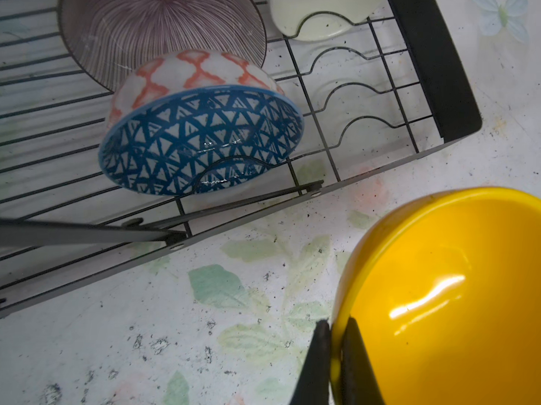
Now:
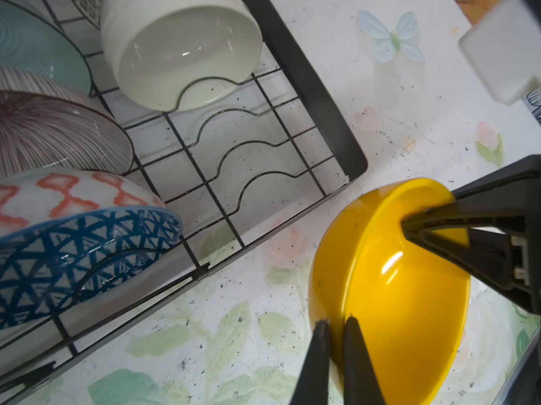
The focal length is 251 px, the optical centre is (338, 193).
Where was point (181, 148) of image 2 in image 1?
[295, 74]
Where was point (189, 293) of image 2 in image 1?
[280, 213]
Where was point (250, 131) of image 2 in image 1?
[353, 75]
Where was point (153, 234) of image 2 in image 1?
[265, 148]
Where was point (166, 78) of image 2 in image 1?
[295, 2]
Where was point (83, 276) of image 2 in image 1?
[201, 171]
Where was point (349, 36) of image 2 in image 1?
[457, 2]
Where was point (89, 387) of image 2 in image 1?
[189, 272]
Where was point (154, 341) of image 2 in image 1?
[245, 248]
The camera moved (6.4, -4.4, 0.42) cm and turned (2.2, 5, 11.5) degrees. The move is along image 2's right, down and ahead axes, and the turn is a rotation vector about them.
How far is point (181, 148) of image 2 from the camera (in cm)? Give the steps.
In image 1: (295, 74)
Lens distortion: small, but non-square pixels can throw off triangulation
Depth ≈ 24.2 cm
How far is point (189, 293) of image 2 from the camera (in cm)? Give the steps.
In image 1: (280, 213)
Lens distortion: small, but non-square pixels can throw off triangulation
Depth ≈ 22.3 cm
